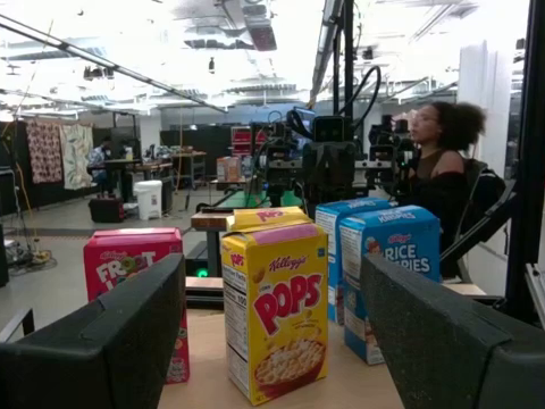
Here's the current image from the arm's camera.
the surface at (332, 358) distance from viewpoint (inches) ... 13.2
depth diff the surface at (326, 155) - the surface at (221, 392) (inches) ... 8.2
depth to the surface at (49, 301) (inches) ... 114.1
the surface at (156, 78) camera distance (inches) ... 210.1
the surface at (107, 322) depth estimate (inches) ... 2.4
depth reading for the surface at (70, 301) (inches) ... 114.5
dist the surface at (70, 301) to the surface at (326, 155) (inches) ... 122.1
